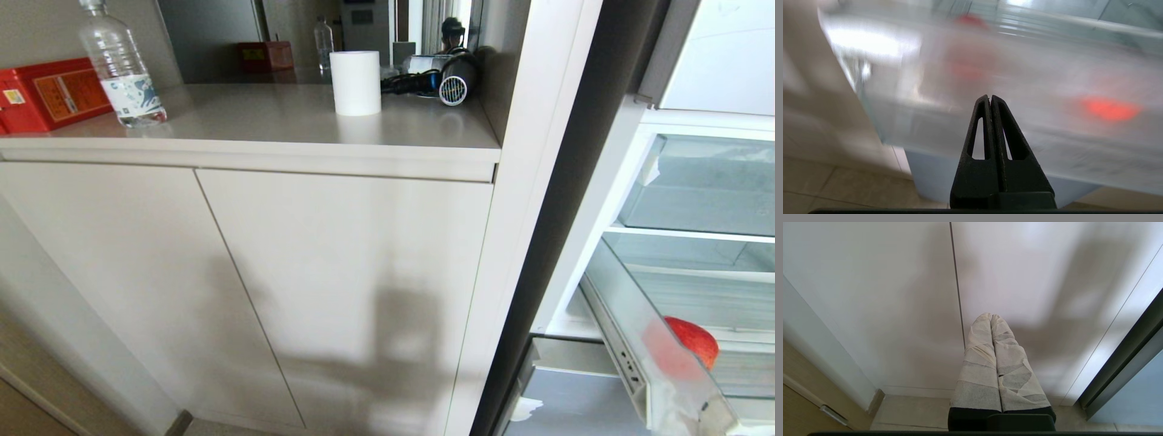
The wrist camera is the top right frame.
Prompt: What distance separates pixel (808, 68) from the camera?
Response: 471 millimeters

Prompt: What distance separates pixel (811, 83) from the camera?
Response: 513 millimeters

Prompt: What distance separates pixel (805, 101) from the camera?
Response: 573 millimeters

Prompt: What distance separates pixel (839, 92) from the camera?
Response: 536 millimeters

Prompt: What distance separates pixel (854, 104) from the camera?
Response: 576 millimeters

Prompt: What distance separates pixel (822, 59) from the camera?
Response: 450 millimeters

